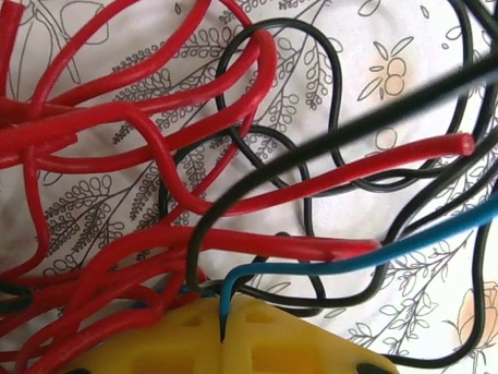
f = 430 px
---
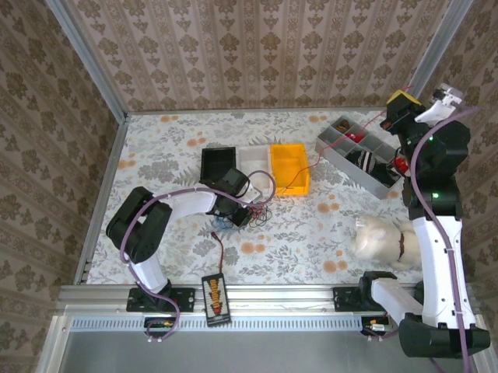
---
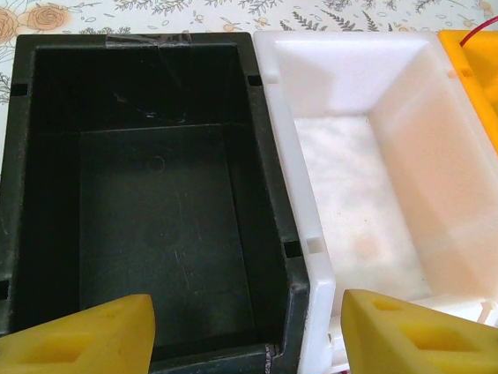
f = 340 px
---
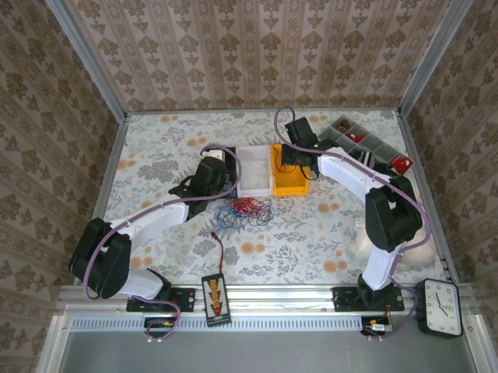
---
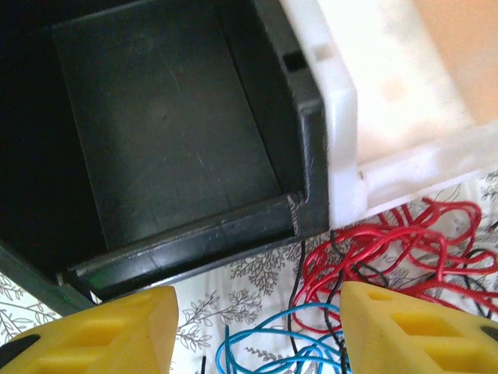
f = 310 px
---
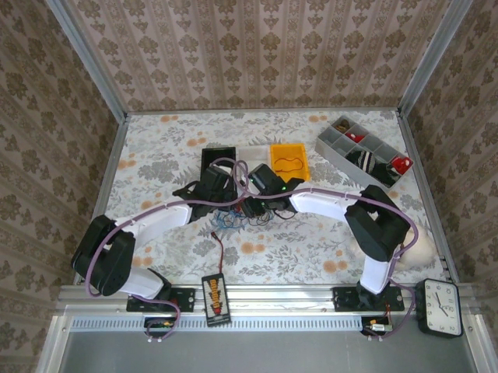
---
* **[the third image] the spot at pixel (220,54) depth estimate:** 0.191 m.
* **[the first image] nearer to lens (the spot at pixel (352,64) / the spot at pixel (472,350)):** The spot at pixel (352,64).
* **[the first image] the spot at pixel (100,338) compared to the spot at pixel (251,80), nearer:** The spot at pixel (100,338).
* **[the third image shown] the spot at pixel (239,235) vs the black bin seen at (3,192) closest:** The black bin seen at (3,192).
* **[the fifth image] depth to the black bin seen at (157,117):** 0.175 m.
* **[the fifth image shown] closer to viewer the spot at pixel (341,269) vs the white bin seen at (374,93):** The spot at pixel (341,269).
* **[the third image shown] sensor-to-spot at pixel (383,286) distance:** 0.226 m.
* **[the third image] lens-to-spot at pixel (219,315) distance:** 0.201 m.
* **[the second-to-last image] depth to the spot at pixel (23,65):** 0.142 m.
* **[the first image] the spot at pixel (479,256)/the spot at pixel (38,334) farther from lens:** The spot at pixel (479,256).
